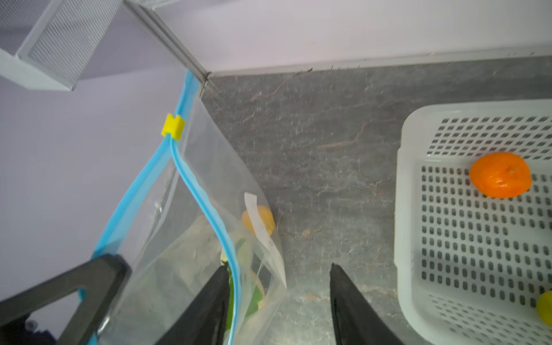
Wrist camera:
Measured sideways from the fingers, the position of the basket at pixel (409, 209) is 16.6 cm to the right.
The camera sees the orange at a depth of 26.7 cm.
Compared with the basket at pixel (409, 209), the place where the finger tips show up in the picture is lower.
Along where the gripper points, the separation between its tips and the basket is 13.1 cm.
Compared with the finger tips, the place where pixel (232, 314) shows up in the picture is lower.
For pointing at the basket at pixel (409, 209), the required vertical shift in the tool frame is down.
